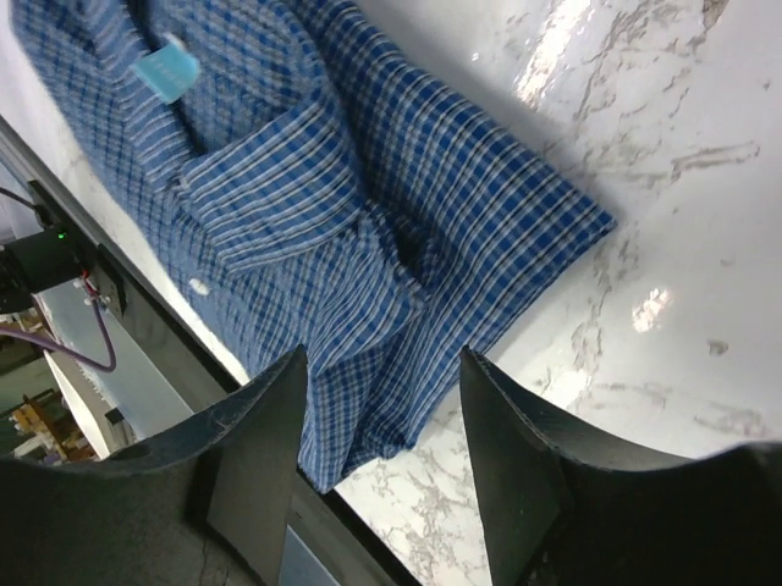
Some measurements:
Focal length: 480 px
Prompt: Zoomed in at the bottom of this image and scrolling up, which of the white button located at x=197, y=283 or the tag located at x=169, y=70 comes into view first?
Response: The white button.

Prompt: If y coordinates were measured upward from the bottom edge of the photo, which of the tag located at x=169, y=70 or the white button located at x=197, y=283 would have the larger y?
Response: The tag.

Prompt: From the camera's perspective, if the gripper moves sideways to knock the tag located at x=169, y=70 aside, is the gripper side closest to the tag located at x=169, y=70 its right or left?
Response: Left.

